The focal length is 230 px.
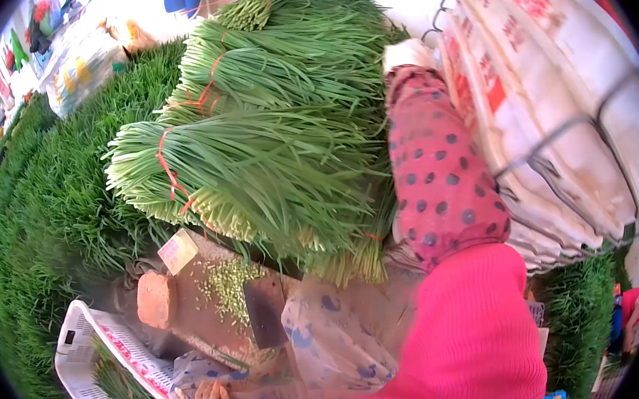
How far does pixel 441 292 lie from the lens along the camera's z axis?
0.500 ft

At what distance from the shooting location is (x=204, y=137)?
12.61 inches

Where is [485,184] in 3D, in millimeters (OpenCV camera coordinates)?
(143, -13, 163)

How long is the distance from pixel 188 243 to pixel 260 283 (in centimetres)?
25.2

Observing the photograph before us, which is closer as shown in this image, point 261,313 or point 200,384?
point 200,384

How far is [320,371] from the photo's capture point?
358 millimetres

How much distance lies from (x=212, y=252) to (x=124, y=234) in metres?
0.347

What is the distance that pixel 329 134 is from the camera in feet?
1.235

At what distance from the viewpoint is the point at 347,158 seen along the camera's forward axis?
404 mm

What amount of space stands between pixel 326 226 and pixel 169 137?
0.975 ft

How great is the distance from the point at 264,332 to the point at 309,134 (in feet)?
1.618

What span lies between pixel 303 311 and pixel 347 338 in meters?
0.102

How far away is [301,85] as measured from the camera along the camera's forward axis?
0.441 metres

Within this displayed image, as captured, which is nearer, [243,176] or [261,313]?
[243,176]

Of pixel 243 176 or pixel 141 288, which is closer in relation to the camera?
pixel 243 176

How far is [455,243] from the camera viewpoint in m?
0.161

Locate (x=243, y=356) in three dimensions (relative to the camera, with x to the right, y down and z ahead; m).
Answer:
(-0.200, 0.417, 0.490)

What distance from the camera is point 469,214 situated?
0.493 ft

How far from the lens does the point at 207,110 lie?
0.483m

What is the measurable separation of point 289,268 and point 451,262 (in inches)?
19.91

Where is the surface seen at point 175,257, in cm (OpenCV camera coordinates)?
(-42.9, 17.4, 58.2)
